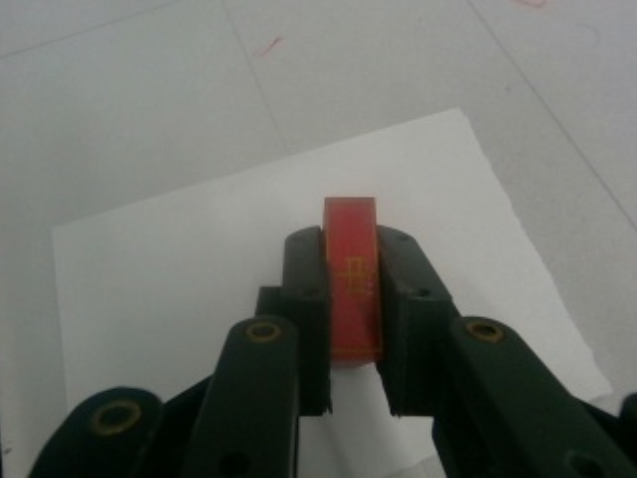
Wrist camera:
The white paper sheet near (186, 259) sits 0.138 m from the camera.
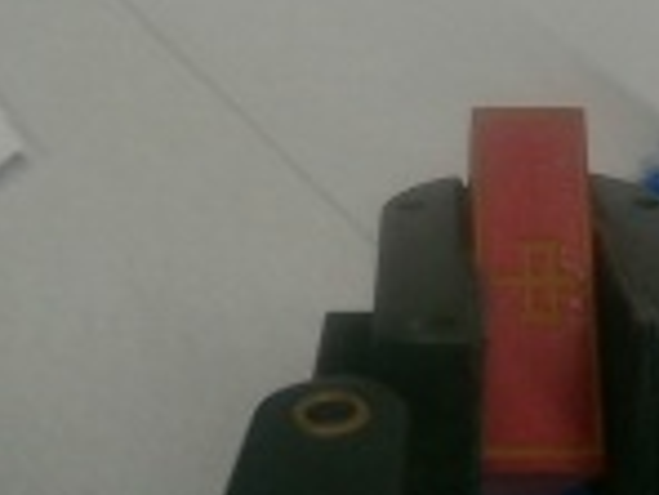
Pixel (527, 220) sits 0.092 m from the camera.
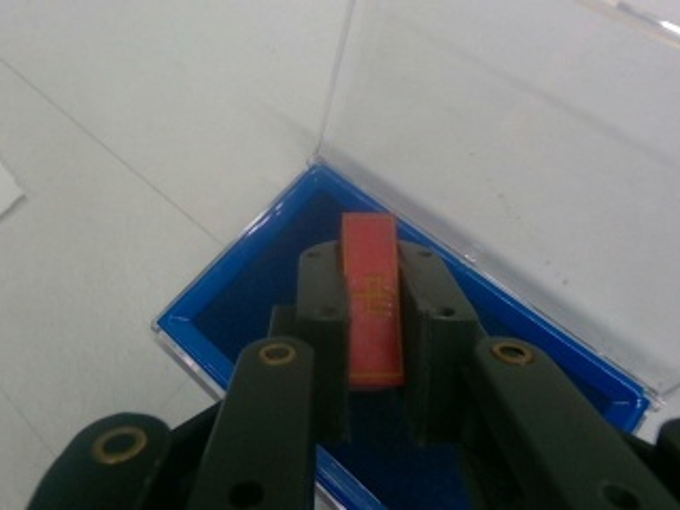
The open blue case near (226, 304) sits 0.155 m from the camera.
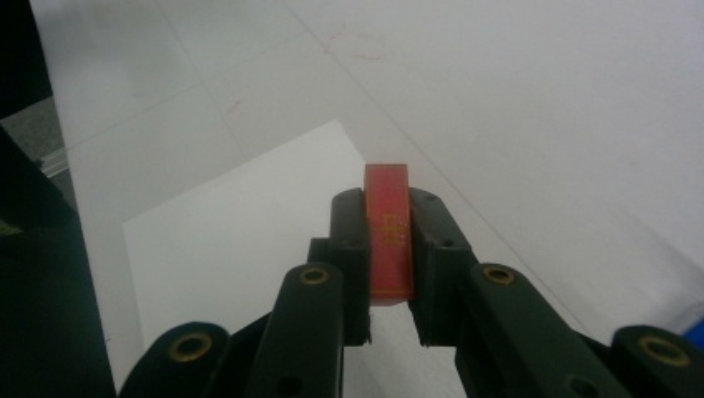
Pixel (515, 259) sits 0.178 m from the camera.
